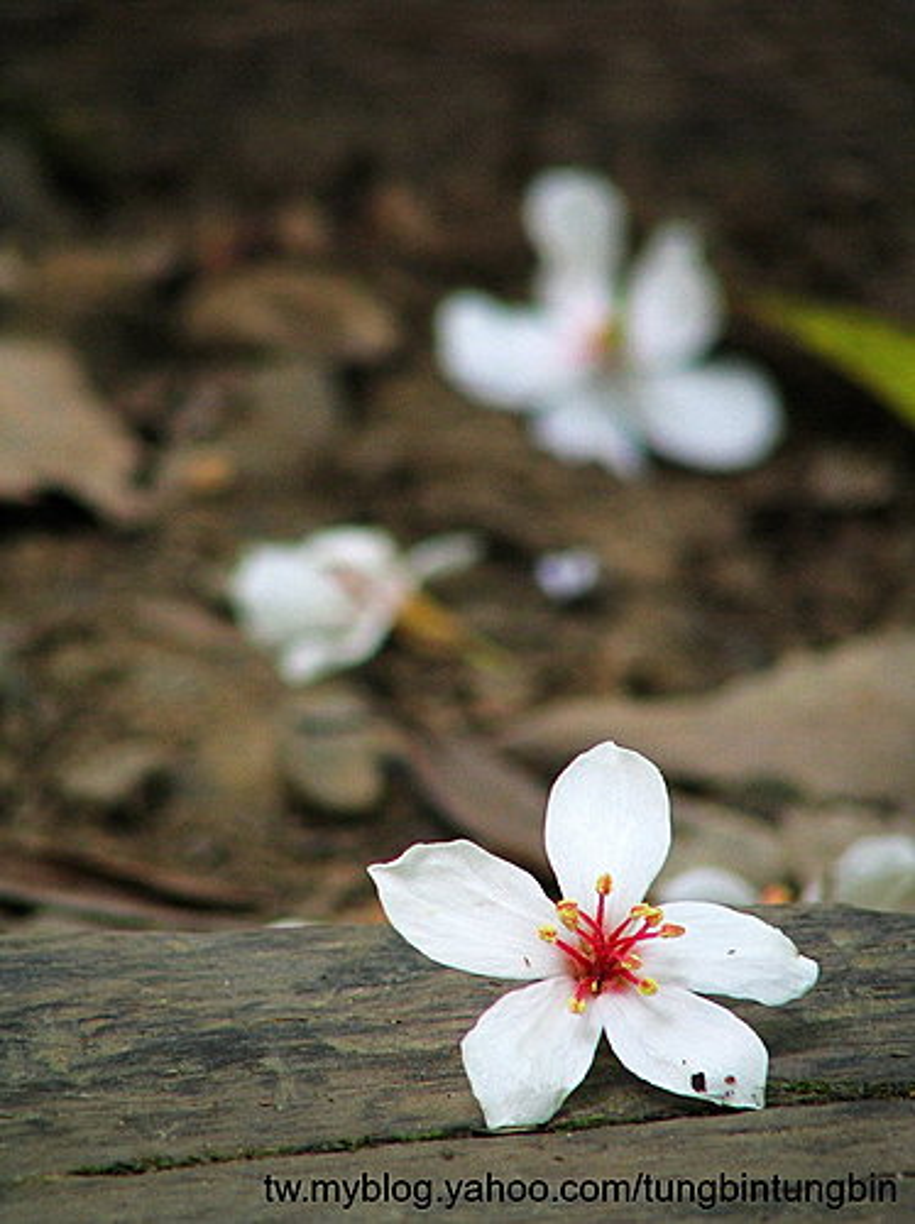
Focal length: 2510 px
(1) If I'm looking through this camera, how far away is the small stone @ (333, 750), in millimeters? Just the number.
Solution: 345
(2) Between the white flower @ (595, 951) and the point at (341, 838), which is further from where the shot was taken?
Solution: point at (341, 838)
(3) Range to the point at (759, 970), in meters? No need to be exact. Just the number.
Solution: 0.23
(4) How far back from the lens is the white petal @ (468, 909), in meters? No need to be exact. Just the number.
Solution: 0.24
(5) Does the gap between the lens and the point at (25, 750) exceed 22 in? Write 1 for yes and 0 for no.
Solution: 0
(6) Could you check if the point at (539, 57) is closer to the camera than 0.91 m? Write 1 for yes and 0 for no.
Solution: 1
